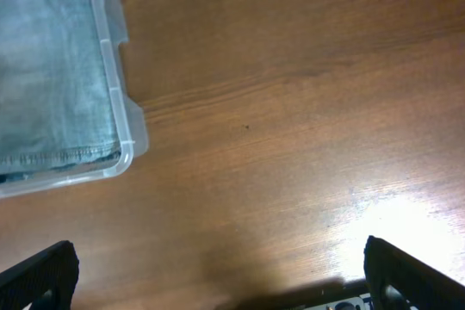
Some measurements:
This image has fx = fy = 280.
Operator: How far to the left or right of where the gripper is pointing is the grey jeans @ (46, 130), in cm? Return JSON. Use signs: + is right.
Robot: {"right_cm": -19.2}
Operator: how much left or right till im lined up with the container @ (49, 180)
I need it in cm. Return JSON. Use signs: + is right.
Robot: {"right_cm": -18.1}
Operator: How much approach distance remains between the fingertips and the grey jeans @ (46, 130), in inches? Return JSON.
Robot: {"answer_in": 9.2}
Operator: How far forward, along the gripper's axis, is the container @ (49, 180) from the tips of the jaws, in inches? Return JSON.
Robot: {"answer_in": 7.8}
